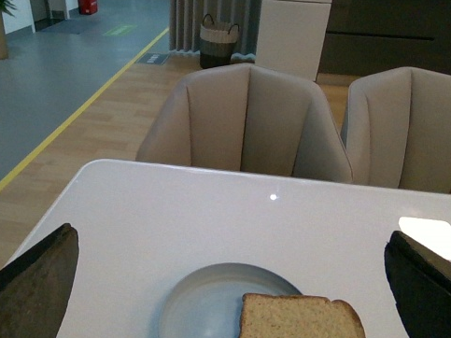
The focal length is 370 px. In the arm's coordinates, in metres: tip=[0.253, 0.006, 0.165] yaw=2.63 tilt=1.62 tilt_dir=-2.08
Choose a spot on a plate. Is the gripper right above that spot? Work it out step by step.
Plate: at (201, 319)
Spot straight below the gripper: below the image
Error right in the image: about 0.010 m
Error up in the image: about 0.251 m
Image right, in the arm's axes = (cos(yaw), sin(yaw)) = (cos(2.63), sin(2.63)) = (-0.872, 0.490)
Image up, in the arm's axes = (-sin(yaw), cos(yaw)) = (-0.490, -0.872)
Move = error right * image right + error up * image up = 0.010 * (-0.872, 0.490) + 0.251 * (-0.490, -0.872) = (-0.132, -0.214) m
New position = tip + move = (0.253, 0.006) + (-0.132, -0.214) = (0.121, -0.208) m
Length of the move = sqrt((-0.132)^2 + (-0.214)^2) = 0.251 m
Lined up (within 0.02 m)? 0.251 >= 0.02, so no
